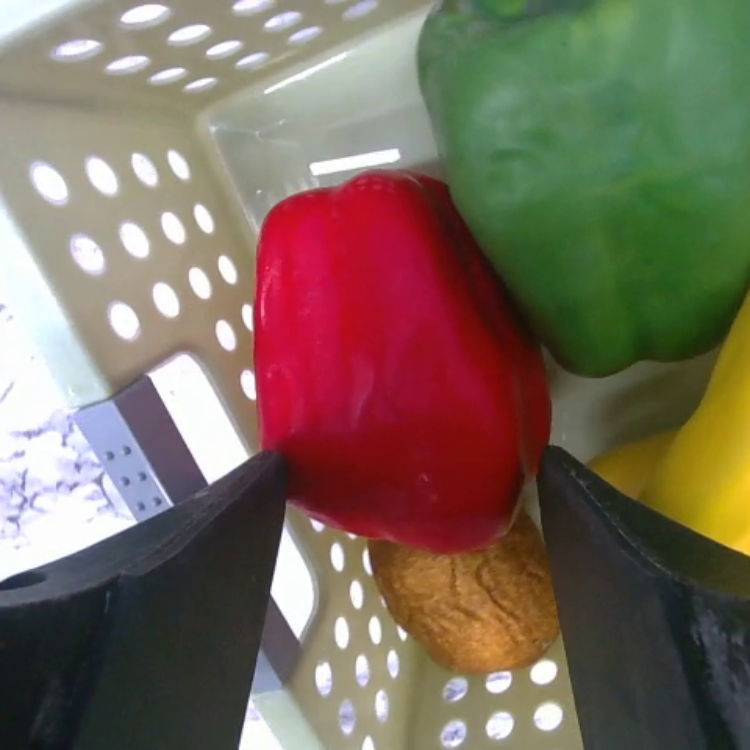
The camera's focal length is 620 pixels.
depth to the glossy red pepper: 12cm
